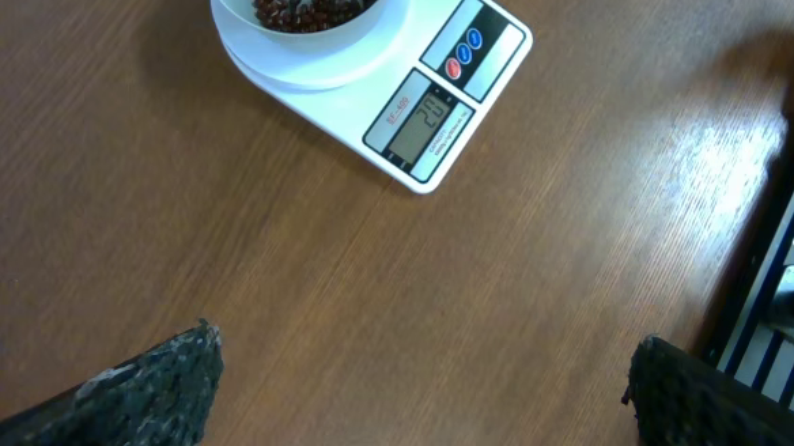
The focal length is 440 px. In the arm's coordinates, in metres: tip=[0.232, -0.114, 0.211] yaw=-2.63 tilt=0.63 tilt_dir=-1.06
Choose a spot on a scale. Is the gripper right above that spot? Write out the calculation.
Scale: at (397, 91)
Where the gripper would land: (431, 305)
Offset right in the picture ≈ -0.026 m
Offset up in the picture ≈ 0.150 m
Picture right, in the arm's axes = (cos(yaw), sin(yaw)) = (cos(-2.63), sin(-2.63)) = (-0.872, -0.490)
Picture up, in the arm's axes = (-sin(yaw), cos(yaw)) = (0.490, -0.872)
Move = offset right × picture right + offset up × picture up = -0.026 × (-0.872, -0.490) + 0.150 × (0.490, -0.872) = (0.096, -0.118) m
New position = tip + move = (0.232, -0.114) + (0.096, -0.118) = (0.328, -0.232) m
Distance to move = √(0.096² + (-0.118)²) = 0.152 m
Lined up (within 0.02 m)? 0.152 ≥ 0.02, so no
